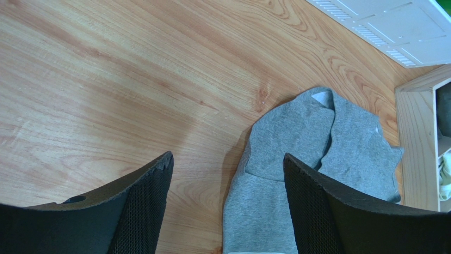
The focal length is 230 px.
(1) Measure the gap from the fingertips to the underwear near (x=296, y=137). (Unit: mm)
Solution: About 146 millimetres.
